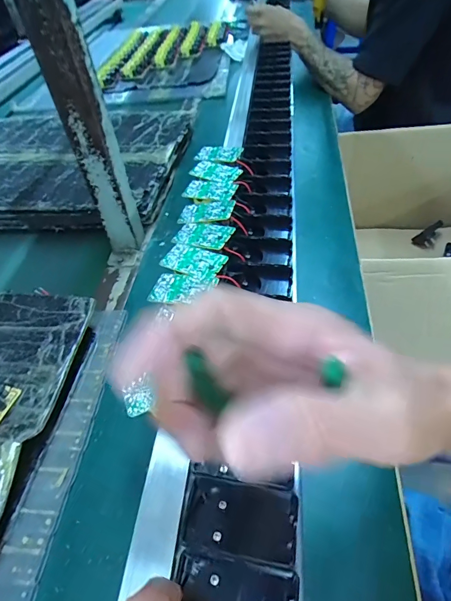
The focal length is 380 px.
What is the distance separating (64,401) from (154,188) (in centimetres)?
33.7

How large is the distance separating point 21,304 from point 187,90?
726 millimetres

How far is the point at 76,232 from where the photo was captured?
1.905ft

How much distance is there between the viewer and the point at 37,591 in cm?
28.7

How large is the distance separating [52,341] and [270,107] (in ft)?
1.71

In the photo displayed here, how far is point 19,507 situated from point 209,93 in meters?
0.90

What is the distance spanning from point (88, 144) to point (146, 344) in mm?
376

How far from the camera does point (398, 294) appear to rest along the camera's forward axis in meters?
0.55

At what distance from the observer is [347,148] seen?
79.7 centimetres

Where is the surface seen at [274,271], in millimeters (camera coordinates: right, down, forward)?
(51, -30, 397)

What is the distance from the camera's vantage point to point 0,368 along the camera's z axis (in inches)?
14.98

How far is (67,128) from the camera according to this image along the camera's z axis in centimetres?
42.1

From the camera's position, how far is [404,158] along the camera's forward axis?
0.81m

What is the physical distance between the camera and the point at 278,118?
632mm

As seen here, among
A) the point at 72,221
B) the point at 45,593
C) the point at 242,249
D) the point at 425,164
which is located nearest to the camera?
the point at 45,593

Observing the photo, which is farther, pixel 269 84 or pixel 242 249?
pixel 269 84

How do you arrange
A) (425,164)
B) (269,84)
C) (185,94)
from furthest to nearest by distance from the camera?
(185,94), (425,164), (269,84)

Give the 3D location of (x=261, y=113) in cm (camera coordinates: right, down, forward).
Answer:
(6.0, -31.3, 64.4)

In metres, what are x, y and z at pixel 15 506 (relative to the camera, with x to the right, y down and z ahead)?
(-0.176, 0.172, 0.322)

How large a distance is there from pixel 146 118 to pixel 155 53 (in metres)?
0.45

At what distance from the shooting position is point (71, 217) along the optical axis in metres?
0.57

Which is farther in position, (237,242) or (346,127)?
(346,127)

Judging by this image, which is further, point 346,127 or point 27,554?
point 346,127
